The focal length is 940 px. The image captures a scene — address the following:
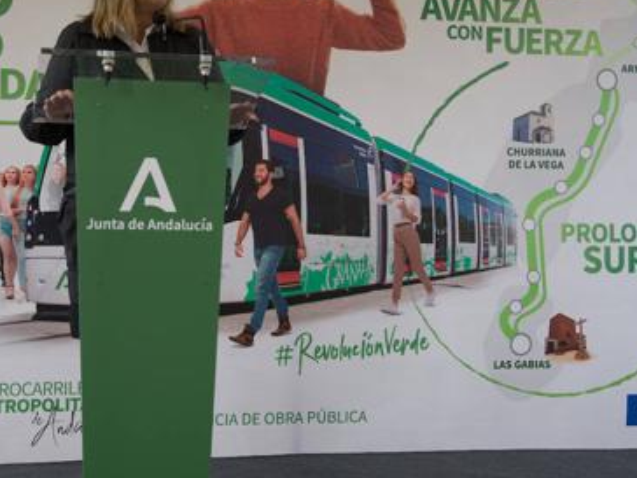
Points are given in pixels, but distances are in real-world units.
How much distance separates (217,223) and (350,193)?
2201 millimetres

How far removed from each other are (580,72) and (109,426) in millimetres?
3193

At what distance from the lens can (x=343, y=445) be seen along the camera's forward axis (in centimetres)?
426

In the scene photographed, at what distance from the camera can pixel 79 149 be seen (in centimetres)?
206

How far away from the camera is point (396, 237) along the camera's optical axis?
439 centimetres

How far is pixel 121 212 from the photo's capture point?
2094 mm

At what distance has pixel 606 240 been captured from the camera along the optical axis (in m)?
4.56

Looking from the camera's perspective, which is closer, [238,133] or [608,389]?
[238,133]

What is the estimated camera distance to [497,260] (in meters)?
4.47

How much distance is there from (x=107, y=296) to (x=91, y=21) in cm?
103

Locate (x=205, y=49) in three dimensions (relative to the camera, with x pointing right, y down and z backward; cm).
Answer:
(-31, -52, -257)

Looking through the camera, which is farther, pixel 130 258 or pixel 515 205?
pixel 515 205

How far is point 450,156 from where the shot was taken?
4.41 meters

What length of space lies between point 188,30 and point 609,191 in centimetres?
256

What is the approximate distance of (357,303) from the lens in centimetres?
430

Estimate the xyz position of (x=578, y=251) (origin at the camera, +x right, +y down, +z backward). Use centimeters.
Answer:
(123, 6, -454)

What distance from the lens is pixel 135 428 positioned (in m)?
2.16

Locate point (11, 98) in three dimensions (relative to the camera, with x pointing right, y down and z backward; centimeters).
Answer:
(-133, -61, -400)

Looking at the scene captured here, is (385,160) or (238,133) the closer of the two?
(238,133)

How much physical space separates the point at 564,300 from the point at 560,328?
0.13 metres

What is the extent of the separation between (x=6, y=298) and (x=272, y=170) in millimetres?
1277
